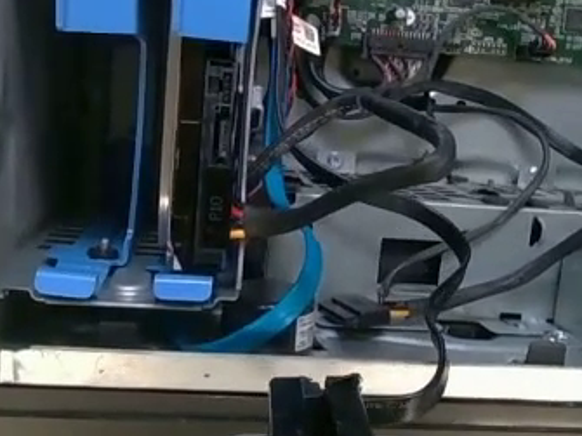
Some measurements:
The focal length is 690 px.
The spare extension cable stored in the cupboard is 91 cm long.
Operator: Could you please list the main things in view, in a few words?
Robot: Drive bay, cables, connectors, circuit board, metal case, gripper
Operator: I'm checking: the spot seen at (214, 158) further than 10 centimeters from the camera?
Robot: yes
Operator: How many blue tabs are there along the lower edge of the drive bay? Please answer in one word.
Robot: Two
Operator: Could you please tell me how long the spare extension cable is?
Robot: The spare extension cable is 91 cm long.
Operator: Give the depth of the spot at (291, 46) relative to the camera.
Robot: 26.6 centimeters
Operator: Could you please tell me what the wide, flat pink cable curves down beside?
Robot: The wide, flat cable is actually blue, and it curves down beside the drive bay.
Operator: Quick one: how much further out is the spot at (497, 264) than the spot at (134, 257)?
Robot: 4.3 centimeters
